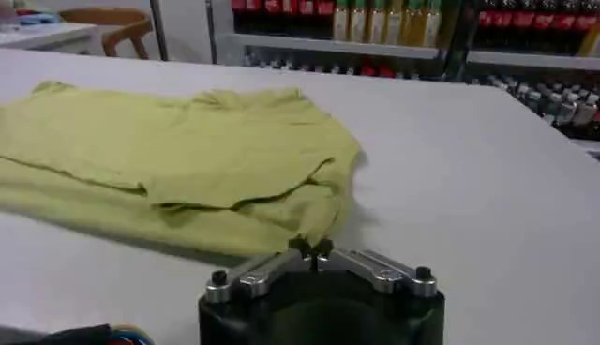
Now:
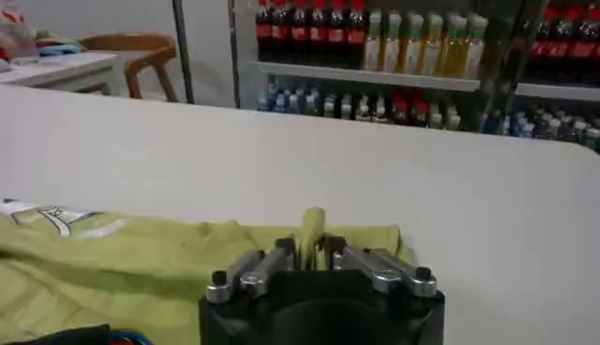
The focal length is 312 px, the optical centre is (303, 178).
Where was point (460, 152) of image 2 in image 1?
[403, 93]
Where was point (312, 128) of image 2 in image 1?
[283, 78]
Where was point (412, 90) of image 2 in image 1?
[379, 60]
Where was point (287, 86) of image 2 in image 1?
[263, 58]
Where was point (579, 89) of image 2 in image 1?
[522, 55]
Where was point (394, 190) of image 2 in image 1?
[345, 116]
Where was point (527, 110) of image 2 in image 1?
[480, 76]
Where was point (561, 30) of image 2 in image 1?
[506, 1]
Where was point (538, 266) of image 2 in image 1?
[441, 154]
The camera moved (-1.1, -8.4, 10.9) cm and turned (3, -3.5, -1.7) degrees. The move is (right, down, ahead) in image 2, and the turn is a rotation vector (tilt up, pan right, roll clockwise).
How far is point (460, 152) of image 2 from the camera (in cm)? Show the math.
Same point in image 1: (403, 93)
Lens distortion: small
Corrected for the turn = (403, 93) rotated by (-3, 3.5, 1.7) degrees = (425, 112)
Parallax in y = 112 − 152 = -40 px
Pixels from centre = 112 − 178 = -66 px
Depth = (focal length × move down − pixels from centre × move ahead) ÷ parallax = (312 × (-8.4) − (-66) × 10.9) ÷ (-40) = (-2620.8 − (-719.4)) ÷ (-40) = -1901.4 ÷ (-40) = 47.5 cm
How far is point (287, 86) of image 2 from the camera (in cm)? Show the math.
Same point in image 1: (263, 58)
Lens distortion: small
Corrected for the turn = (263, 58) rotated by (-3, 3.5, 1.7) degrees = (286, 76)
Parallax in y = 76 − 86 = -10 px
Pixels from centre = 76 − 178 = -102 px
Depth = (focal length × move down − pixels from centre × move ahead) ÷ parallax = (312 × (-8.4) − (-102) × 10.9) ÷ (-10) = (-2620.8 − (-1111.8)) ÷ (-10) = -1509 ÷ (-10) = 150.9 cm
